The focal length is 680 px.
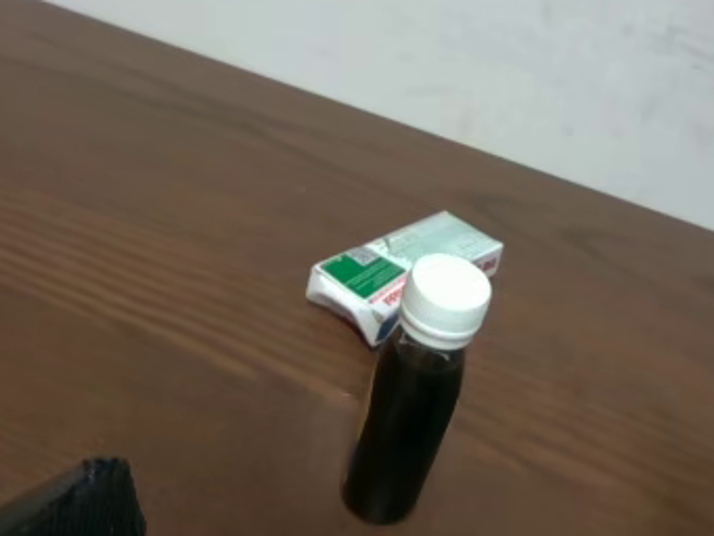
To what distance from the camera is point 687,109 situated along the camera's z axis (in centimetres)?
53.4

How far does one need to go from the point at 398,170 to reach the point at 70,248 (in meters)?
0.253

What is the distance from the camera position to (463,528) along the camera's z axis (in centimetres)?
28.7

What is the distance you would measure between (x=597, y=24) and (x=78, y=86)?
40.9 centimetres

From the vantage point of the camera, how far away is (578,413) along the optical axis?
358 mm

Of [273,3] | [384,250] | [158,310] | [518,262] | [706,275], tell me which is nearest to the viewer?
[158,310]

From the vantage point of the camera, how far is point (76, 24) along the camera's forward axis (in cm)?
64.1

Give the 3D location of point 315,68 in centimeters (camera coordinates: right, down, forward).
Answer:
(-3.6, -18.1, 62.0)

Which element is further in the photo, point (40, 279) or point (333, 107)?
point (333, 107)

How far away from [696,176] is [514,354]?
298mm

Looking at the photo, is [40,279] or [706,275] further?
[706,275]

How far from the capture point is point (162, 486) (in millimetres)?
279

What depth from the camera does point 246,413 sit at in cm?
31.7

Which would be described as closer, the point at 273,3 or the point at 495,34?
the point at 495,34

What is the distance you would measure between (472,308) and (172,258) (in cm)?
22.0

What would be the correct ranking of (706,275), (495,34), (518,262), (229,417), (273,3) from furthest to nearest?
1. (273,3)
2. (495,34)
3. (706,275)
4. (518,262)
5. (229,417)

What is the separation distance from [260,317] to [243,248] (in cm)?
6.3

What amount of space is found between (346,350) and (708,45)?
386 millimetres

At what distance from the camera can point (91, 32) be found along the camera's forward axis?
25.01 inches

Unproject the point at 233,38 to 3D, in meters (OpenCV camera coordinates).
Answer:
(-0.110, -0.209, 0.629)

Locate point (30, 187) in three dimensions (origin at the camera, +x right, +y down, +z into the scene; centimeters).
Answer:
(-19.0, -4.8, 42.5)

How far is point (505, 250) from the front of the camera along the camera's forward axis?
1.569 ft

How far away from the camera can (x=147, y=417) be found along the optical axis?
0.305 m
